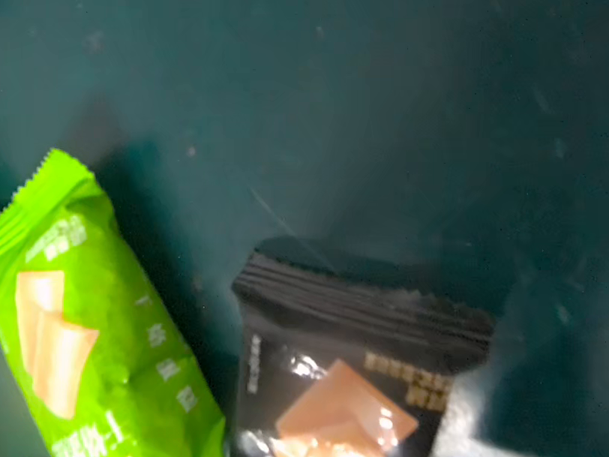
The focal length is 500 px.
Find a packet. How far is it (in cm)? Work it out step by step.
Pixel: (125, 410)
Edges: (25, 399), (175, 326)
Apparent size = √((175 − 25)² + (399 − 326)²) = 167 px
Physical size ≈ 3.5 cm
Distance = focal length × physical size ÷ apparent size = 500 × 3.5 ÷ 167 = 10.5 cm
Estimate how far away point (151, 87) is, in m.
0.117
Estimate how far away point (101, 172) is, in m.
0.127
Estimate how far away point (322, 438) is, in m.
0.101
